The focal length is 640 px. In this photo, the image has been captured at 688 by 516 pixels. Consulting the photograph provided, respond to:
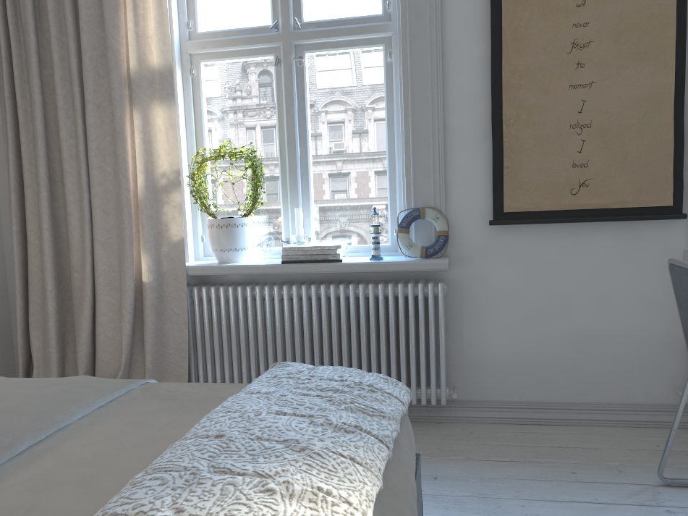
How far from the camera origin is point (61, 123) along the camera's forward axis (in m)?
2.88

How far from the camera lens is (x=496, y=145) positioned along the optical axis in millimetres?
2767

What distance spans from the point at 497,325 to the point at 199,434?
1.97 m

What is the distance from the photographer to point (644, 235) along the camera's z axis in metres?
2.73

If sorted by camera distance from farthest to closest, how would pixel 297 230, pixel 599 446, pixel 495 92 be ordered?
pixel 297 230
pixel 495 92
pixel 599 446

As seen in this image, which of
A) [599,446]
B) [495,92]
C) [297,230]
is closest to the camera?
[599,446]

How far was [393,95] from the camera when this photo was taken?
2961 millimetres

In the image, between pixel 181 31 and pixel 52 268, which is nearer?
pixel 52 268

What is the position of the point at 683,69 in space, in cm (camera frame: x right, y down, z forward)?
(136, -76, 261)

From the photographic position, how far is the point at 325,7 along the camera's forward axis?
300 cm

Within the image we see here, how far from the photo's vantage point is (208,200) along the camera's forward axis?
3172 millimetres

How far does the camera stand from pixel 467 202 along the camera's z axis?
285 cm

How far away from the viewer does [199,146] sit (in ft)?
10.3

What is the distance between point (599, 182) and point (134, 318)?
2.13 metres

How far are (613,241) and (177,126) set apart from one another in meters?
2.04

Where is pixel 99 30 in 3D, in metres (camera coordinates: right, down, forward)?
(-1.08, -1.00, 2.84)

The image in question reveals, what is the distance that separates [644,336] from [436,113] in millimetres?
1313

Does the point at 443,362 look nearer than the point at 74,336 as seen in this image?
Yes

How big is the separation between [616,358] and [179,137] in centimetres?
223

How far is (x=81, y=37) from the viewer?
9.24 ft

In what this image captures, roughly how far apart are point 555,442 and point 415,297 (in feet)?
2.77

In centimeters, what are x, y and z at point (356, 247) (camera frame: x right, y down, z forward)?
(6, -5, 306)

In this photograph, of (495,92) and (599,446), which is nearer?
(599,446)
